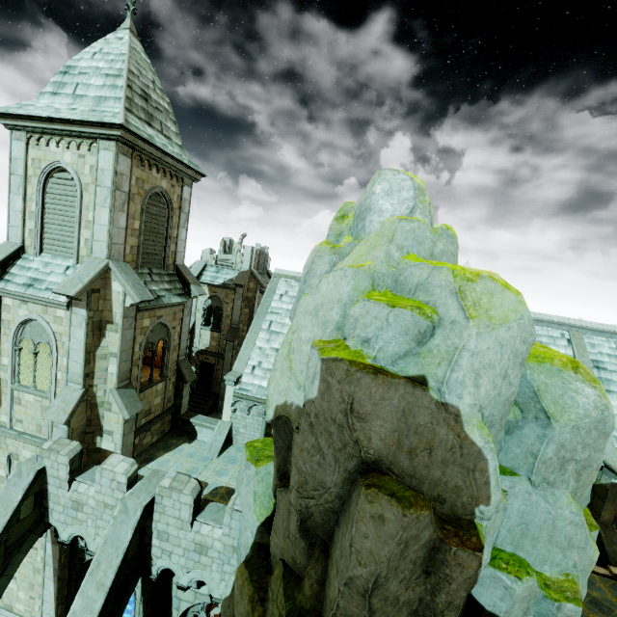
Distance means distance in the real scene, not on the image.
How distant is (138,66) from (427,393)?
1695cm

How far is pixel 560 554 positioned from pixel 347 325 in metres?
6.26

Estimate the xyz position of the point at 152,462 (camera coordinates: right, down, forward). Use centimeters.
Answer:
(-724, 715, 1435)

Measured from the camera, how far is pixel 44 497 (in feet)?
36.6

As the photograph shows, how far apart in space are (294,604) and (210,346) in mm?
22589

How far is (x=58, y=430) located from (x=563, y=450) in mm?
15709

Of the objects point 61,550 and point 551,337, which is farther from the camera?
point 551,337

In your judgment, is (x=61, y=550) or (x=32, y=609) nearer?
(x=61, y=550)

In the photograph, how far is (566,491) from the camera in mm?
6199

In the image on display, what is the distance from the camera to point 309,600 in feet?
19.5

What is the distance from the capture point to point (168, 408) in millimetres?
16484

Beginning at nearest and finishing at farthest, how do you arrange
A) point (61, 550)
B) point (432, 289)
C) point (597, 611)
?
1. point (432, 289)
2. point (597, 611)
3. point (61, 550)

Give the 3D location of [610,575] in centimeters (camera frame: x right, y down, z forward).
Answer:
(1188, 1048, 1212)

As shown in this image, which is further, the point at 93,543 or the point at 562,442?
the point at 93,543

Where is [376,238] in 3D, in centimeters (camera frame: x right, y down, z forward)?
(167, -172, 759)

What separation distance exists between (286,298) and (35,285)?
12041 millimetres

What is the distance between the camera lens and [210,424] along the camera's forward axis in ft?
54.1

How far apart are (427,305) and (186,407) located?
15.8 meters

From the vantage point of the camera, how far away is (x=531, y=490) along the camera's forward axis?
20.2ft

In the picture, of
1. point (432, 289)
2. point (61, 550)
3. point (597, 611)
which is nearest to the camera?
point (432, 289)

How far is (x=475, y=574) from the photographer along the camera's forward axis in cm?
462

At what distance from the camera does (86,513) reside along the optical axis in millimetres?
10852

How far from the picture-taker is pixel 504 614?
19.1ft
